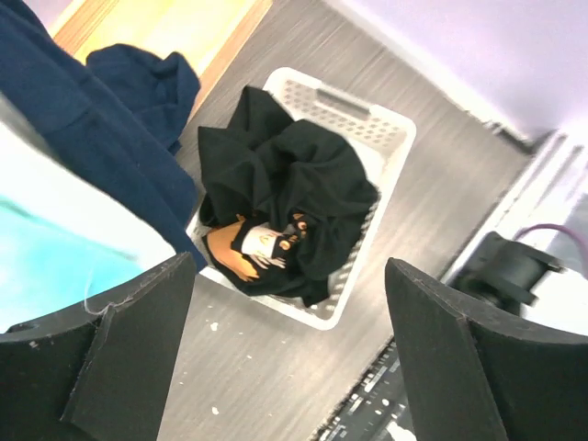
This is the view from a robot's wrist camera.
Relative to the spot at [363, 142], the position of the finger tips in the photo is lower.
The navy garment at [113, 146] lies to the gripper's left.
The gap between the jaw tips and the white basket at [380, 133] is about 41.4 centimetres.
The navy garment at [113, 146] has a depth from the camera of 20.1 centimetres.
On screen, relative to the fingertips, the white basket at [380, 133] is higher.
